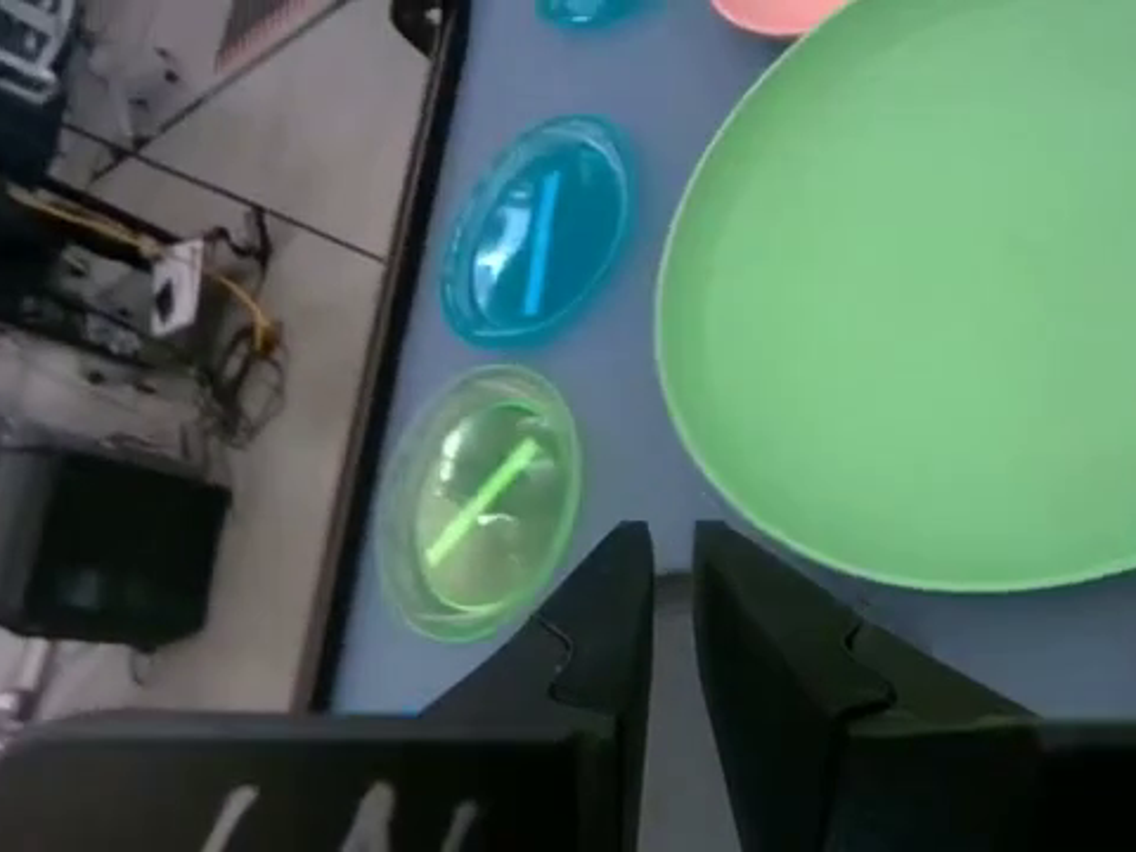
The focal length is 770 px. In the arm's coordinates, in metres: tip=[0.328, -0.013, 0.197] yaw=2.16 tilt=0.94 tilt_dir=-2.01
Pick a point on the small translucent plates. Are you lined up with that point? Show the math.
Small translucent plates: at (479, 495)
Spot straight below the gripper: (976, 685)
Error right in the image ≈ -0.250 m
Error up in the image ≈ 0.123 m
Image right, in the arm's axes = (cos(yaw), sin(yaw)) = (cos(2.16), sin(2.16)) = (-0.556, 0.831)
Image up, in the arm's axes = (-sin(yaw), cos(yaw)) = (-0.831, -0.556)
Move = error right × image right + error up × image up = -0.250 × (-0.556, 0.831) + 0.123 × (-0.831, -0.556) = (0.037, -0.276) m
Target = tip + move = (0.328, -0.013) + (0.037, -0.276) = (0.365, -0.289) m
Length of the move = √(0.037² + (-0.276)²) = 0.278 m
Lined up (within 0.02 m)? 0.278 ≥ 0.02, so no
